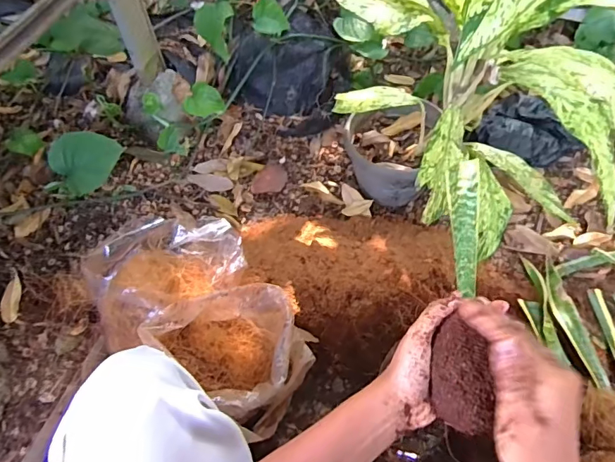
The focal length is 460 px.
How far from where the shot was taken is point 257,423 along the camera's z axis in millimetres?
803

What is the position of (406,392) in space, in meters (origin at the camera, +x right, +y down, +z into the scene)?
(0.087, 0.143, 0.416)

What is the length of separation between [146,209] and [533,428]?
963 mm

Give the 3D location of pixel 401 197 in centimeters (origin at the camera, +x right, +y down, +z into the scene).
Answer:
(21.6, -7.9, 107.5)

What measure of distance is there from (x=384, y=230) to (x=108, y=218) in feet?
2.15

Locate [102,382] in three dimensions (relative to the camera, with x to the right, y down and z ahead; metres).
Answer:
(-0.198, 0.146, 0.435)

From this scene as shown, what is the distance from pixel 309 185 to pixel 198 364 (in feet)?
1.82

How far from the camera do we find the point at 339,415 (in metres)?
0.42

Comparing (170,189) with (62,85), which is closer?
(170,189)

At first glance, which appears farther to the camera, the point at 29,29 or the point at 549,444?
the point at 29,29

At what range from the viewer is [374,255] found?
37.58 inches

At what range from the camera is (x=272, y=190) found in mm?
1153

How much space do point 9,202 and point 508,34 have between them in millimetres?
1119

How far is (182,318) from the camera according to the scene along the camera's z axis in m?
0.73

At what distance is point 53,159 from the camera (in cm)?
97.1

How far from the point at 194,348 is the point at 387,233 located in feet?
1.61

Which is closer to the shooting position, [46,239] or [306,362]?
[306,362]

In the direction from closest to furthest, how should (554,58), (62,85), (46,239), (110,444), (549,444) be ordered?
1. (549,444)
2. (110,444)
3. (554,58)
4. (46,239)
5. (62,85)

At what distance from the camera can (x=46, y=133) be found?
1195 mm

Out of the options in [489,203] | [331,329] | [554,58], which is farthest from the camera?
[331,329]

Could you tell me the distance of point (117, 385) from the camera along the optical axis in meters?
0.43

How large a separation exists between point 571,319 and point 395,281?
34.8 centimetres

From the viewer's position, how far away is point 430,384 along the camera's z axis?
42.3 cm
